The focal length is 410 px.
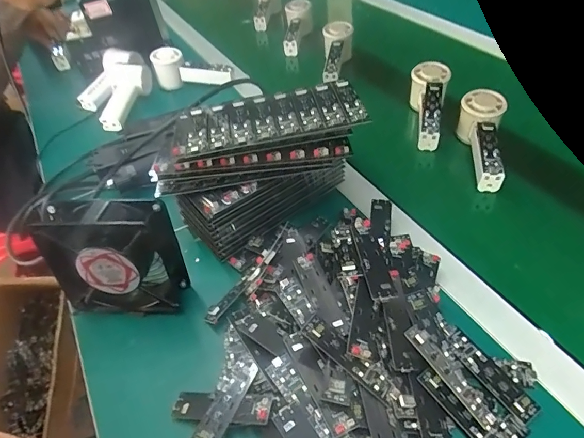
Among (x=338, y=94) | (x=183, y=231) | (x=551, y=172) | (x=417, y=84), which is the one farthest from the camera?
(x=551, y=172)

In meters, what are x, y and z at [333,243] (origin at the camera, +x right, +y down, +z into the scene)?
(0.044, 0.025, 0.429)

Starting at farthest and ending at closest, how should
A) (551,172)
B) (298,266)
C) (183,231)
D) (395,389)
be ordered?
(551,172) → (183,231) → (298,266) → (395,389)

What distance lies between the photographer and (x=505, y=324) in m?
0.389

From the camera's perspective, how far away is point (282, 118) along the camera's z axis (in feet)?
1.478

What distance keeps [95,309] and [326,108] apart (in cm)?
33.1

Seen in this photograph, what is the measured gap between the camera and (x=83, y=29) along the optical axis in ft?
2.710

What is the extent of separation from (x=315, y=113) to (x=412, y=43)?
2.644 feet

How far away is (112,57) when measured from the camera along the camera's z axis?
769 mm

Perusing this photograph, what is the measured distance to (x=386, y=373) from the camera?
0.342m

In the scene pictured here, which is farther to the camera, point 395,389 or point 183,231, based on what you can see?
point 183,231

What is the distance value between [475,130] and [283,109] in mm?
282

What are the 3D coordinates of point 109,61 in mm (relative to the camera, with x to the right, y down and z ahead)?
(-342, -294, 764)

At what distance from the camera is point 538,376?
35.5cm

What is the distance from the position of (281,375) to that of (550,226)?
0.992m

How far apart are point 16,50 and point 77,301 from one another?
741 mm

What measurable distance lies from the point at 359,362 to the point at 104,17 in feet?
2.662

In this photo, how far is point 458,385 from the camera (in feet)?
1.114

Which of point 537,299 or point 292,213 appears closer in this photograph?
point 292,213

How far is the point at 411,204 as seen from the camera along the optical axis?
96.1cm

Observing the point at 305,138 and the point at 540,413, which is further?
the point at 305,138

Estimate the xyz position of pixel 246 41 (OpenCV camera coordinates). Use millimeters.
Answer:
(-113, -438, 1008)

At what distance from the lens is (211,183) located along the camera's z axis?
1.490 feet
